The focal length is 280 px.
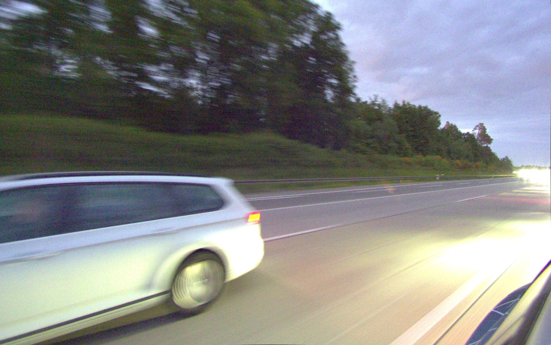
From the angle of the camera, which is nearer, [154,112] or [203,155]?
[203,155]

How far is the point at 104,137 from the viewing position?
1873cm

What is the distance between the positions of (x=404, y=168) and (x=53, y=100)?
5241cm

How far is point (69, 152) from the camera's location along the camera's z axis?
55.8ft

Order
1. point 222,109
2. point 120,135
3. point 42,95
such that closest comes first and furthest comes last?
point 120,135 < point 42,95 < point 222,109

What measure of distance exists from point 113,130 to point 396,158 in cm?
4809

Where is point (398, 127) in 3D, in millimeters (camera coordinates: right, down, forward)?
(28610, -9063, 64165)

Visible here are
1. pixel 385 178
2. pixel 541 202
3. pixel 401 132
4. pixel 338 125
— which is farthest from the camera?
pixel 401 132

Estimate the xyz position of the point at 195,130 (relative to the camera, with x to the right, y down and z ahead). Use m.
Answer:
(-10.20, -4.95, 37.99)

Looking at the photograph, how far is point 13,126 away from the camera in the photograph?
1613cm

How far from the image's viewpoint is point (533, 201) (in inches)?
556

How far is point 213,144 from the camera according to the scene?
24605 mm

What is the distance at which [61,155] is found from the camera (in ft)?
54.5

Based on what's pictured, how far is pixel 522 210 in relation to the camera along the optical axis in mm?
10942

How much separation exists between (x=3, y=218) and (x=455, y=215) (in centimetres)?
1122

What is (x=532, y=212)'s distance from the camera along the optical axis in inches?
411

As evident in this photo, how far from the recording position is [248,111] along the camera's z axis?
1376 inches

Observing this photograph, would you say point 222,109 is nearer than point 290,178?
No

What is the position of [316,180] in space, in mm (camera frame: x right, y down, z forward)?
(4097, 958, 26300)

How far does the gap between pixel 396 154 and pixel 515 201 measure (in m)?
42.8

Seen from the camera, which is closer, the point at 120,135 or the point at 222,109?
the point at 120,135

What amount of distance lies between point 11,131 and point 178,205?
17702 mm

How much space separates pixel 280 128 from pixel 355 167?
1202cm
